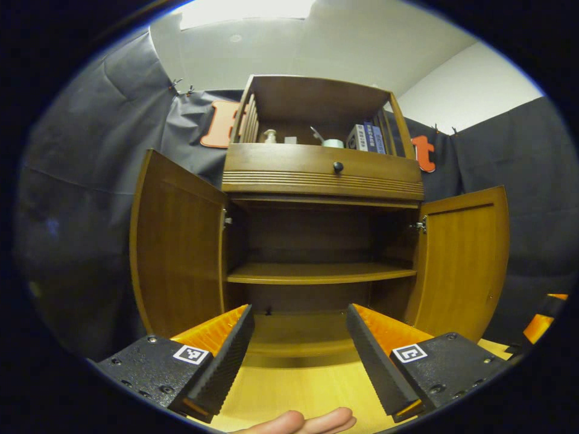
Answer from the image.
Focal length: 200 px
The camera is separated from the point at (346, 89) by 552 mm.
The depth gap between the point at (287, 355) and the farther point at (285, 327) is 194 mm.
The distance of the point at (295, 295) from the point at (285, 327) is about 179 mm.
